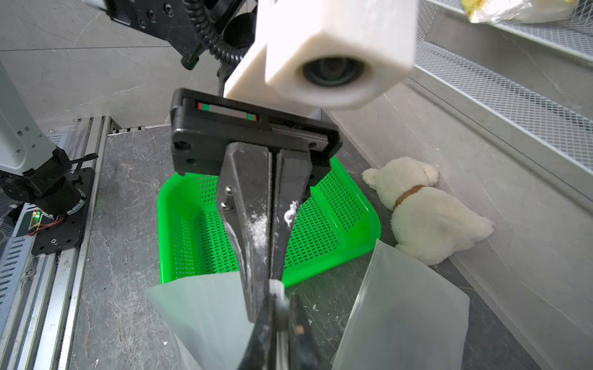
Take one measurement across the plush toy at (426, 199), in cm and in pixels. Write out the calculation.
Actual size ≈ 21.6 cm
Edges: (405, 156), (453, 253)
Size in pixels = √((453 − 405)² + (253 − 156)²) = 108 px
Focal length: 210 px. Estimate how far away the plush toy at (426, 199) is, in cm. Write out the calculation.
Depth = focal length × actual size ÷ size in pixels = 210 × 21.6 ÷ 108 = 42.0 cm
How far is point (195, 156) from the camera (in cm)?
11.7
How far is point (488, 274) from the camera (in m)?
0.422
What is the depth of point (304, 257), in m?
0.425
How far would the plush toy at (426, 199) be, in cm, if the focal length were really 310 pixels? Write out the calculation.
Depth = focal length × actual size ÷ size in pixels = 310 × 21.6 ÷ 108 = 62.0 cm
